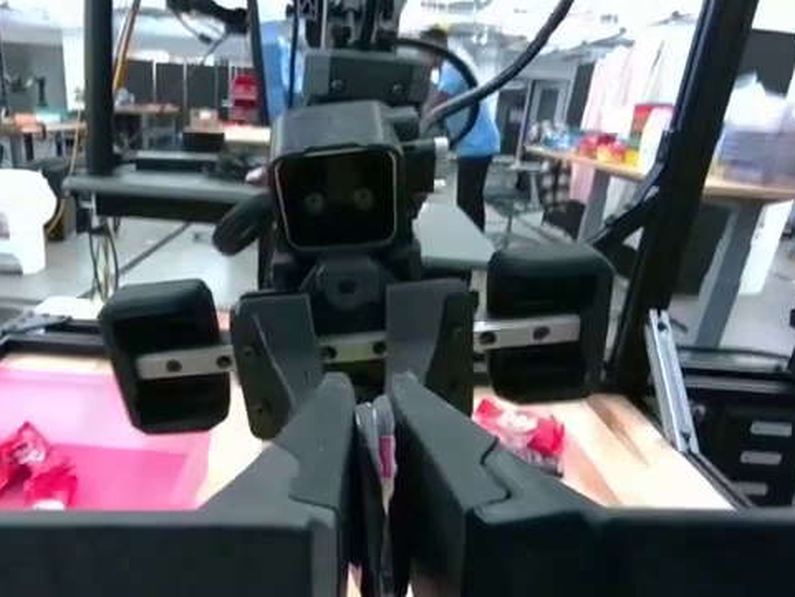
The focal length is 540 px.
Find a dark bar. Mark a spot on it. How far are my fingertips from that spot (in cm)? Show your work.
Where the fingertips would meet: pixel (369, 397), depth: about 11.0 cm
Dark bar: pixel (691, 123), depth: about 52.4 cm
Forward = object depth - fingertip depth = 52.4 - 11.0 = 41.4 cm
Right of the fingertips: about 35.7 cm
Down from the fingertips: about -19.6 cm
Straight-line distance = sqrt(forward^2 + right^2 + down^2) = sqrt(41.4^2 + 35.7^2 + (-19.6)^2) = 58.1 cm
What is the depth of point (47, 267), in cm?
356.4
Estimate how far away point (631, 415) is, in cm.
58.2
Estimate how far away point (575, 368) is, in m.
0.206
